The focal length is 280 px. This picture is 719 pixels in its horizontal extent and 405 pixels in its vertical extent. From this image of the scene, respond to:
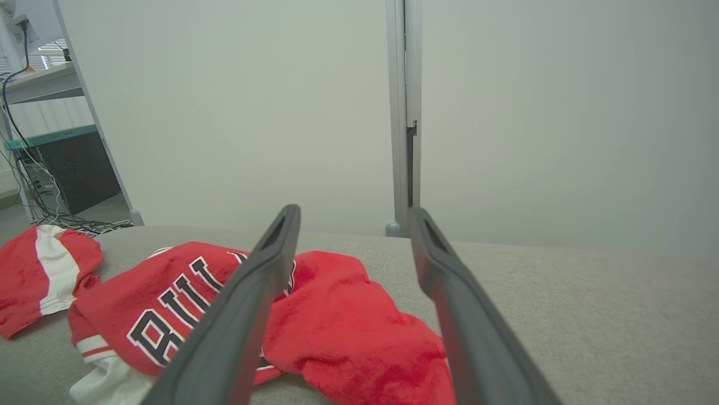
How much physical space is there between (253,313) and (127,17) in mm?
1003

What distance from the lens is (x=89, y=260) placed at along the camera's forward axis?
391 millimetres

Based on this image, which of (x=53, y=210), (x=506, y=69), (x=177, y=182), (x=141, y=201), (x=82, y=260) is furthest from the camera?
(x=53, y=210)

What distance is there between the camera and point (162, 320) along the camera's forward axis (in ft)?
0.693

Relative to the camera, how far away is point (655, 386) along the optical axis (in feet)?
0.613

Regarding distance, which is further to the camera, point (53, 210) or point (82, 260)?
point (53, 210)

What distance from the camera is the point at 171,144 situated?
0.825 metres

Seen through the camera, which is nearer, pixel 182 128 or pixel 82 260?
pixel 82 260

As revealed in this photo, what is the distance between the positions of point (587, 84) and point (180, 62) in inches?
36.67

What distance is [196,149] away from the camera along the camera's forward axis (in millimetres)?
806

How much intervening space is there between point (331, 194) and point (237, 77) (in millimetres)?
376

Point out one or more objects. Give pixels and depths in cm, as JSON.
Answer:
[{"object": "red cloth", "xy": [337, 326], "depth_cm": 20.8}]

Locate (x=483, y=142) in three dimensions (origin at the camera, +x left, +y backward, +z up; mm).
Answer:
(-271, -584, 123)

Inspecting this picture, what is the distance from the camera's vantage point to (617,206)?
556mm

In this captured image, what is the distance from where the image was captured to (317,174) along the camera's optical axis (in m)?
0.728

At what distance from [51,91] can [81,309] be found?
1.463 m

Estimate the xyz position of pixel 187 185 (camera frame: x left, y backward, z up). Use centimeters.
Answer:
(54.1, -87.1, 4.5)

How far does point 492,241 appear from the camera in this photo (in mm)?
663
